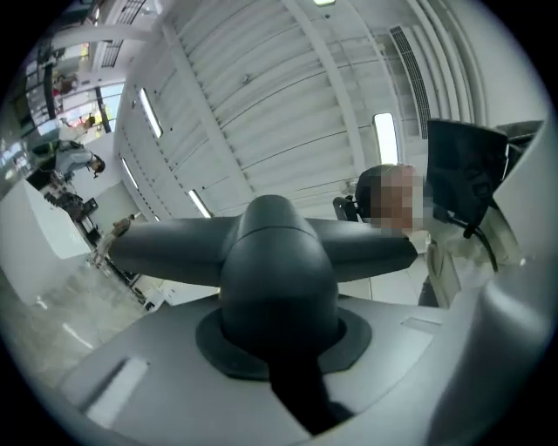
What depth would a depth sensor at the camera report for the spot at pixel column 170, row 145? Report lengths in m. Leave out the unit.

2.05

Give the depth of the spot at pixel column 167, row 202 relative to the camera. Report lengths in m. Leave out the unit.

3.37

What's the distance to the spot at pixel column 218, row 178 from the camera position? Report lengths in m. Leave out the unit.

2.18

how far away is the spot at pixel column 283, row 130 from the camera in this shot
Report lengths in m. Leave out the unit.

1.41

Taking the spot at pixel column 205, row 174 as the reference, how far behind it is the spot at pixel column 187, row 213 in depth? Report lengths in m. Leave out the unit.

1.08

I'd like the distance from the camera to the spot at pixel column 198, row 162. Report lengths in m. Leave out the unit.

2.10

